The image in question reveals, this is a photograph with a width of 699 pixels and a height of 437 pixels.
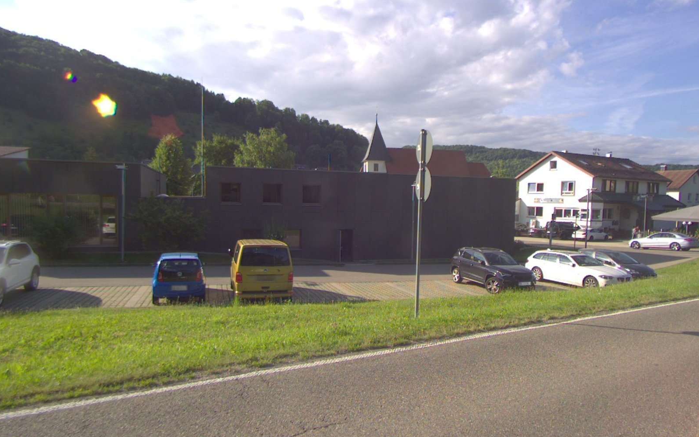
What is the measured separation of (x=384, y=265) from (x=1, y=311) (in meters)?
17.0

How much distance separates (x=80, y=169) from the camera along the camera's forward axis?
23488mm

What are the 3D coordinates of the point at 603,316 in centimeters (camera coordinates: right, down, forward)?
(410, 152, 700)

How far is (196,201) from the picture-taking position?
83.6 ft

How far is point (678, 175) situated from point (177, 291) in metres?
75.5

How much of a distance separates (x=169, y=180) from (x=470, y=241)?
36073 millimetres

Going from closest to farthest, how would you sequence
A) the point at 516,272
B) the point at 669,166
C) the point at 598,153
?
the point at 516,272 < the point at 598,153 < the point at 669,166

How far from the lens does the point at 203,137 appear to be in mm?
73035

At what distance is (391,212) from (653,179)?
46270 mm

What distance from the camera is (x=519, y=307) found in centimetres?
764

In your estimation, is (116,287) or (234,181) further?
(234,181)

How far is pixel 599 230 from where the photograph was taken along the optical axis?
47.7 meters

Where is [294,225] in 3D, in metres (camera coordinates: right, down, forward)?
(-3.52, 0.45, 27.64)

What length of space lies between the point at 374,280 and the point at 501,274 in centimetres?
521

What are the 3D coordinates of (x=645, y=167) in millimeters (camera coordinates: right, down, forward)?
(40245, -6655, 59102)

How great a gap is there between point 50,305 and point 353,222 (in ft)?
62.4

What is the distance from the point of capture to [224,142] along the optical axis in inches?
2831

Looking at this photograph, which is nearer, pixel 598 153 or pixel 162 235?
pixel 162 235

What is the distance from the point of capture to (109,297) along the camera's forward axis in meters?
13.5

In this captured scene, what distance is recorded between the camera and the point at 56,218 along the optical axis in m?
21.5

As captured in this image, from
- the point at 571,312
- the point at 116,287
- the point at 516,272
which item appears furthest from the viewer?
the point at 516,272

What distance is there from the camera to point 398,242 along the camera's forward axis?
29.8 m

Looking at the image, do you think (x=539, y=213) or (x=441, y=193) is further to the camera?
(x=539, y=213)
